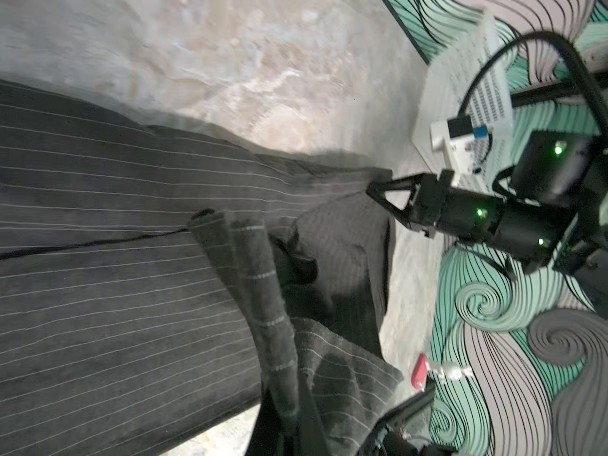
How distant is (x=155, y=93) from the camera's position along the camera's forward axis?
214 millimetres

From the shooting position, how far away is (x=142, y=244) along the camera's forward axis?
0.689 feet

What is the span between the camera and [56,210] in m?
0.172

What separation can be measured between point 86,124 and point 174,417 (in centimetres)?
24.7

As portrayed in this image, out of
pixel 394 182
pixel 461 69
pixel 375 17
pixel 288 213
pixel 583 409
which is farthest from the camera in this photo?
pixel 583 409

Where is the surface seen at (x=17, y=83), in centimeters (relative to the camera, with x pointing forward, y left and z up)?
(15.4, 18.8, 8.9)

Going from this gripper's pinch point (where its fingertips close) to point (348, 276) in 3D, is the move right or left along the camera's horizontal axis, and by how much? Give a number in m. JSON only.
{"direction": "right", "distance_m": 0.075}

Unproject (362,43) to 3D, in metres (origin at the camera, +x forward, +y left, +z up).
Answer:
(0.416, -0.090, 0.272)

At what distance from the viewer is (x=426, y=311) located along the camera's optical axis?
670 mm

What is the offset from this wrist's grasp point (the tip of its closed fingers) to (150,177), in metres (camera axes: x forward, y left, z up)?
(0.107, 0.118, 0.091)

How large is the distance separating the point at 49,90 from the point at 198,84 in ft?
0.371

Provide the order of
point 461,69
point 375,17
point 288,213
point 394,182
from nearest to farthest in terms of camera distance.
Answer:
point 288,213, point 394,182, point 375,17, point 461,69

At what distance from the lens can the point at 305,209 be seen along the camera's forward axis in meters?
0.325

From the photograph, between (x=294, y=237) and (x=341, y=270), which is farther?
(x=341, y=270)

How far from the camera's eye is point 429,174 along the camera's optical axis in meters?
0.339

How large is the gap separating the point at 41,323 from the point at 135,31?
0.222 metres

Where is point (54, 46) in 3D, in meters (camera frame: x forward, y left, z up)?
(0.167, 0.175, 0.119)

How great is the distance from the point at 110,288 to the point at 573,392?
886mm

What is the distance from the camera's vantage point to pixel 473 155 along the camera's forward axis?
348mm

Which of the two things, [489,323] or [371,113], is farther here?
[489,323]

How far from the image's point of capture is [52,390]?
0.563 ft

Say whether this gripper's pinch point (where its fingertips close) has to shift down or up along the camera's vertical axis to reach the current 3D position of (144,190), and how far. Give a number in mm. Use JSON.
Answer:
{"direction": "up", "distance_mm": 81}

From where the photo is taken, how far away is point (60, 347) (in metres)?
0.177

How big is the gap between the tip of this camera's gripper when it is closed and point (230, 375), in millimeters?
212

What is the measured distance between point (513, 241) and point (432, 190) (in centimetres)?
9.7

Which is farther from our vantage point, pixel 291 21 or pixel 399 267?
pixel 399 267

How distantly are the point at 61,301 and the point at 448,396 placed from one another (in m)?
0.903
